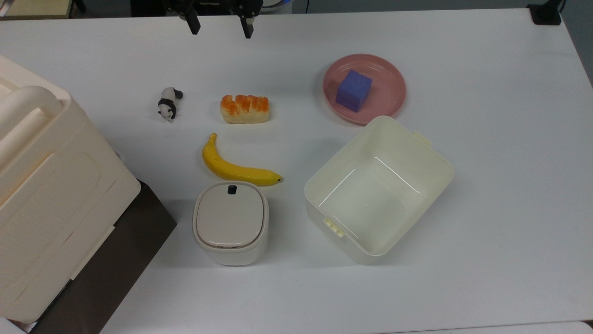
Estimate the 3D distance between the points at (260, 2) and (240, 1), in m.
0.03
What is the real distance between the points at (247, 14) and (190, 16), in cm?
10.0
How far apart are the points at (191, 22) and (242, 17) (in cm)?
9.6
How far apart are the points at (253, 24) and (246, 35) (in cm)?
1.9
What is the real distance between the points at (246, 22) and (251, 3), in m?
0.04
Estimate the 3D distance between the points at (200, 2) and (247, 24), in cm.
7.3
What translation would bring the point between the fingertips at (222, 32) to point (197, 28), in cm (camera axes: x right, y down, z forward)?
-4.2, -0.9, 0.7
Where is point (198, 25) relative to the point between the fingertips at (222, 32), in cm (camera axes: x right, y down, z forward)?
-4.1, -1.4, 1.0
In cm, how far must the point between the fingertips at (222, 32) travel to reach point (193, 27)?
4.6
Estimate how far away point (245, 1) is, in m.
0.58
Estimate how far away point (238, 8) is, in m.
0.59
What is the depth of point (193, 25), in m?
0.65
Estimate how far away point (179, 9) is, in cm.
62.2
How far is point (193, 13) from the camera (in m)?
0.65
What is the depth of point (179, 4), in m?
0.63
